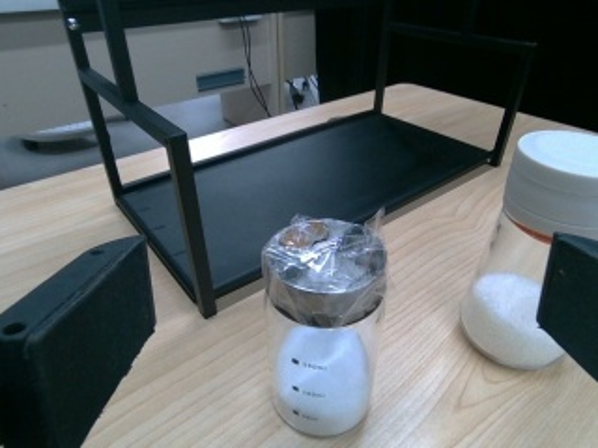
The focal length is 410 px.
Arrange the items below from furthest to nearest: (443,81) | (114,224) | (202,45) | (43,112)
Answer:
1. (202,45)
2. (43,112)
3. (443,81)
4. (114,224)

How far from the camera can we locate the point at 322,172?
52.8 centimetres

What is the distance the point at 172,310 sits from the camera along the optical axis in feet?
1.15

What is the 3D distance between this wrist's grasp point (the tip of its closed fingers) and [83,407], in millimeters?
69

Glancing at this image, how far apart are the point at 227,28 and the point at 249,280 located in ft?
5.50

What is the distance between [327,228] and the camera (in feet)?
0.74

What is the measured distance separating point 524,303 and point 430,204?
232mm

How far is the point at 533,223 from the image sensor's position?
23.5cm

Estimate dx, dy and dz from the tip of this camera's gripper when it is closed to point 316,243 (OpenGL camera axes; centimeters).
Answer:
(-0.1, -0.3, -10.3)

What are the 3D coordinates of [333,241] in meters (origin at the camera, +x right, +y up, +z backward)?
(0.018, -0.009, -0.217)

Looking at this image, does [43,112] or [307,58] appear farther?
[307,58]

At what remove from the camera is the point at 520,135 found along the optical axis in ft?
2.07

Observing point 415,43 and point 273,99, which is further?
point 273,99

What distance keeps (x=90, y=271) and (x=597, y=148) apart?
265 mm

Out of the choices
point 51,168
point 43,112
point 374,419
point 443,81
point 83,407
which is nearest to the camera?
point 83,407

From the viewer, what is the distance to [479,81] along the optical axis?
3.469 ft

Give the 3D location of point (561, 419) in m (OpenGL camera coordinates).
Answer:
(0.173, -0.128, -0.264)

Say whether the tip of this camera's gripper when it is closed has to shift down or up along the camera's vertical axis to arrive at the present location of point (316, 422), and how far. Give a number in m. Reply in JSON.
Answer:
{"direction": "down", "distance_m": 0.113}

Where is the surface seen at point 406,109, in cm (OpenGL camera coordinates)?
(19.9, 21.3, -75.2)

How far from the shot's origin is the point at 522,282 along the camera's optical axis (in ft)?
0.85

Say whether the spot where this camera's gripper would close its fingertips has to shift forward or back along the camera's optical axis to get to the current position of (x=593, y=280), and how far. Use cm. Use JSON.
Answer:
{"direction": "back", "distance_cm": 3.4}

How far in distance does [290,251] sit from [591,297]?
0.15 metres

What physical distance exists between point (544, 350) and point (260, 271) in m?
0.23

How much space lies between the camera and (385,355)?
0.31 meters

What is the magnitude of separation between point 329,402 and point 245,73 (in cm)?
188.4

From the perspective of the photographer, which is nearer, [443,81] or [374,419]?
[374,419]

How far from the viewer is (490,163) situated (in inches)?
21.93
